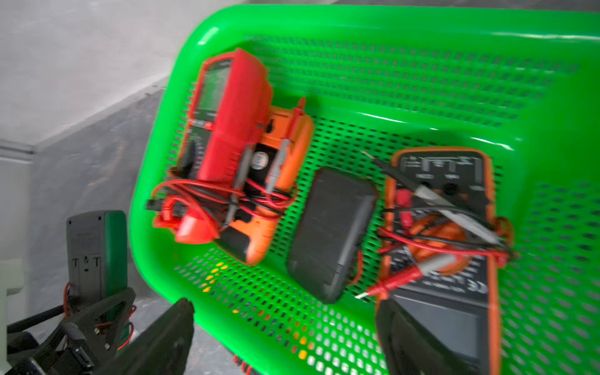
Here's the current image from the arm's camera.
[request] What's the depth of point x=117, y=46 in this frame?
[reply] 30.9 cm
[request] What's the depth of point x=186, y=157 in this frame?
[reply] 21.0 cm
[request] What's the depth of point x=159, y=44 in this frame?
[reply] 31.4 cm
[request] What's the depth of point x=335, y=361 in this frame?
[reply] 17.2 cm
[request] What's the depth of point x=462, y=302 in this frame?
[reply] 15.8 cm
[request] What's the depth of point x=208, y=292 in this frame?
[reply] 19.9 cm
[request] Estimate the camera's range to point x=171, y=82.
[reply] 22.0 cm
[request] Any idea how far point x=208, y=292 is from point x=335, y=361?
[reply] 12.4 cm
